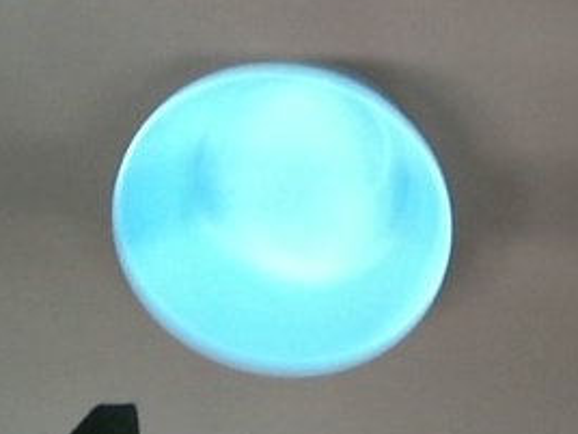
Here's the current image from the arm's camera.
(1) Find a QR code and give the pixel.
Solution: not visible
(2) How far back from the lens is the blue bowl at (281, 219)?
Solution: 34.7 cm
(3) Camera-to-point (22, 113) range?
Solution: 34.9 cm
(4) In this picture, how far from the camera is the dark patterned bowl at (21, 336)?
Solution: not in view
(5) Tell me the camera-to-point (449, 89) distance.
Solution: 31.3 cm
